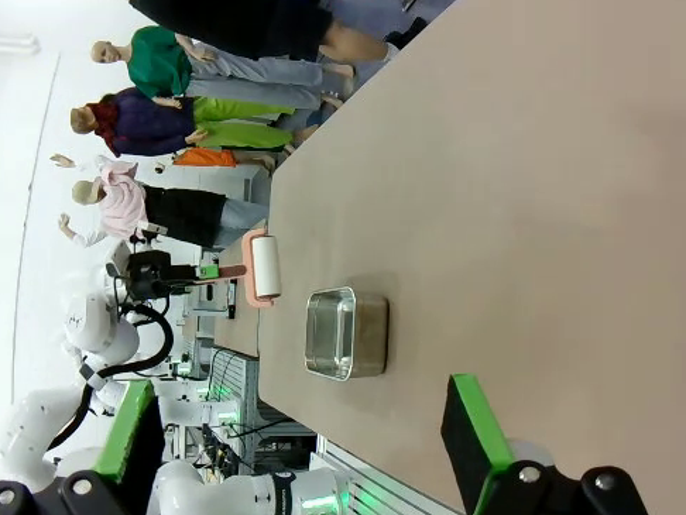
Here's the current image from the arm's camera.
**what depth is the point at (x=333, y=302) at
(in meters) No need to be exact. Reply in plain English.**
Seen from the camera, the point at (x=333, y=302) lies at a depth of 0.77 meters.

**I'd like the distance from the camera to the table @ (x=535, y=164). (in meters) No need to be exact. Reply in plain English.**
The camera sees the table @ (x=535, y=164) at a depth of 0.45 meters.

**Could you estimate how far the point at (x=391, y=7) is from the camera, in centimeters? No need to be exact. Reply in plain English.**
Measured from the camera, the point at (x=391, y=7) is 275 centimeters away.

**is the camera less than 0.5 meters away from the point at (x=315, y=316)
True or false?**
false

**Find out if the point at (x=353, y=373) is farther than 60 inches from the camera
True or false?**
false

